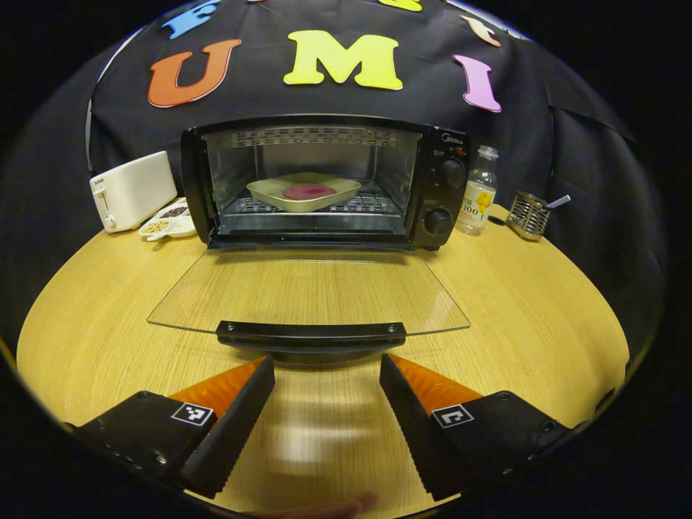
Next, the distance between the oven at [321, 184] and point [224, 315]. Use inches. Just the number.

10.4

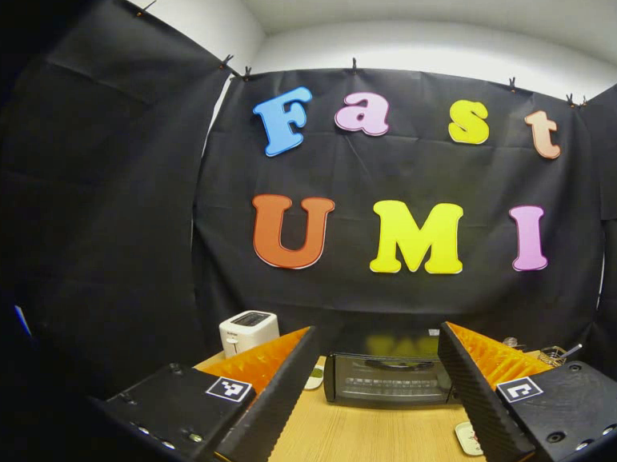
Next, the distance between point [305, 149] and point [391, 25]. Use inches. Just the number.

52.2

